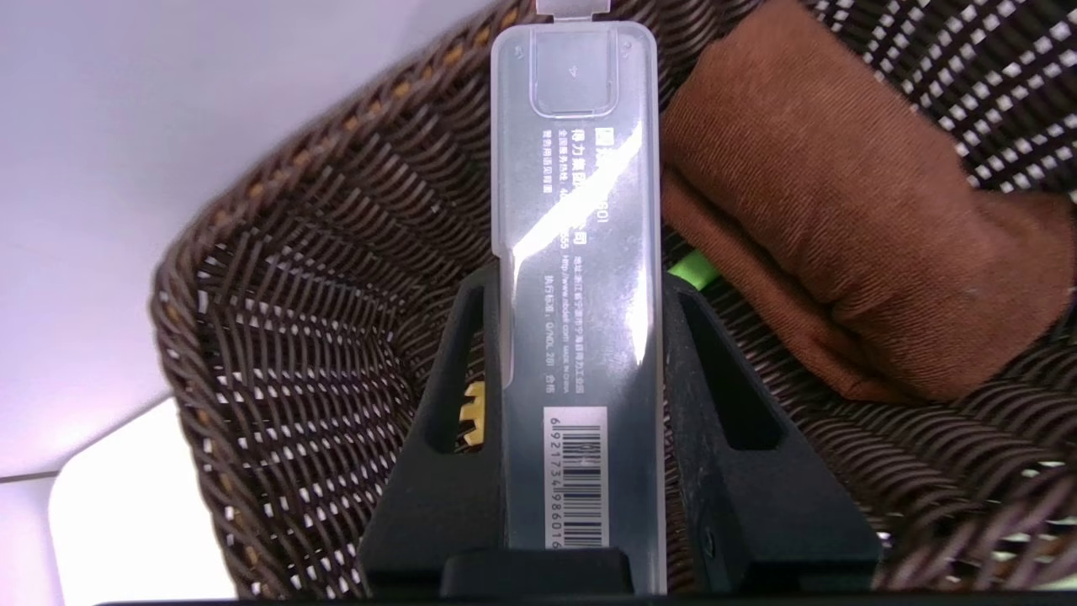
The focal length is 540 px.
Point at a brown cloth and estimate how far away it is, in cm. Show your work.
Pixel: (899, 268)
Endpoints: (676, 94), (1024, 348)
Span in pixels = sqrt((1024 - 676)^2 + (348 - 94)^2) = 431 px
Physical span ≈ 12.3 cm
Depth = focal length * physical span / span in pixels = 540 * 12.3 / 431 = 15.4 cm
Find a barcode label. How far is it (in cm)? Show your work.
Pixel: (574, 423)
Endpoints: (545, 478), (608, 477)
Span in pixels = sqrt((608 - 545)^2 + (478 - 477)^2) = 63 px
Physical span ≈ 1.7 cm
Depth = focal length * physical span / span in pixels = 540 * 1.7 / 63 = 14.6 cm
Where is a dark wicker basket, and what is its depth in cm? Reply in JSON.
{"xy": [315, 266], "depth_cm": 21.7}
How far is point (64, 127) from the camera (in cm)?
14.5
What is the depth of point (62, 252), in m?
0.183
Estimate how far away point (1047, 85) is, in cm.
15.7
